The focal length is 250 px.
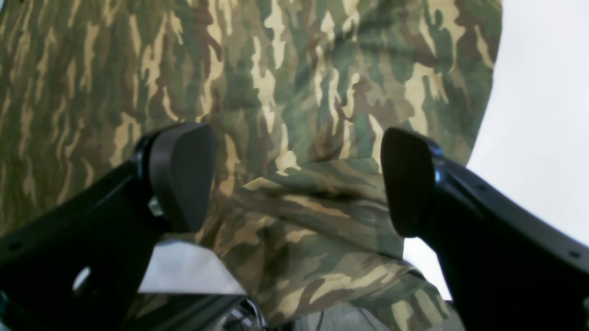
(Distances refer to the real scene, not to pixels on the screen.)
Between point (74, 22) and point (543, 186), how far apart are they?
0.529 meters

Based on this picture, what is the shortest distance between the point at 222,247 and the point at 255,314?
64 mm

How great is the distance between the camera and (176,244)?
24.3 centimetres

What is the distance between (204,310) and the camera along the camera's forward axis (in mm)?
224

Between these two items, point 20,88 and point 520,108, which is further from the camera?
point 20,88

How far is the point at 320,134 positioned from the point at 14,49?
415 mm

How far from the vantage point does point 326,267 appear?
20.6 centimetres

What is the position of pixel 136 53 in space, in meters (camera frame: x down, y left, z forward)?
(-0.128, 0.181, 0.285)

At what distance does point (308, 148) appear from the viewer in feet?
0.780

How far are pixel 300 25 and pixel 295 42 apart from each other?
0.76 inches

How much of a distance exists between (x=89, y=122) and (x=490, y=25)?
42.0 centimetres

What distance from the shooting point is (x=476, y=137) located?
0.705 feet

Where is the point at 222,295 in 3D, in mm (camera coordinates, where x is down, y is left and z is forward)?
(118, 66, 229)

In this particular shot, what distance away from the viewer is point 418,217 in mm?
74

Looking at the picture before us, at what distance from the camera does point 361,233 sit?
0.709 ft

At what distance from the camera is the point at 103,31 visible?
0.980 feet

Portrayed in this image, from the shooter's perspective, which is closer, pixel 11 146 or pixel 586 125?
pixel 586 125

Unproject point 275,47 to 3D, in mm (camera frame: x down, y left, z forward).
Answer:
(-121, 20, 257)

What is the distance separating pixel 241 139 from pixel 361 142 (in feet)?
0.380

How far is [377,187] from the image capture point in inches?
8.64

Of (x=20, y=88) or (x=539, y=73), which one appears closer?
(x=539, y=73)
